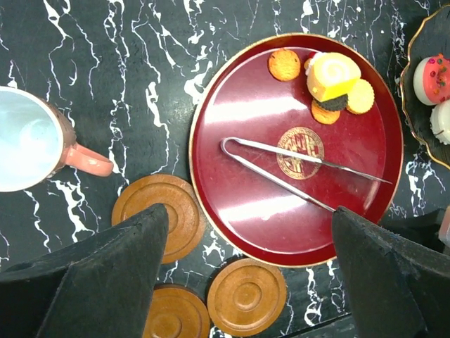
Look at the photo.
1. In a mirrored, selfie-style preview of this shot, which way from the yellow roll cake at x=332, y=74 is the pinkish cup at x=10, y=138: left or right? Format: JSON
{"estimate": "right"}
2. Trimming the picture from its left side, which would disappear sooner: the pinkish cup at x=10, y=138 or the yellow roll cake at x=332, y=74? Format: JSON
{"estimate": "the pinkish cup"}
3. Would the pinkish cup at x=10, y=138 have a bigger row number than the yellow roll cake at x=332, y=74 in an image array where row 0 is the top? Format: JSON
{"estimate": "yes"}
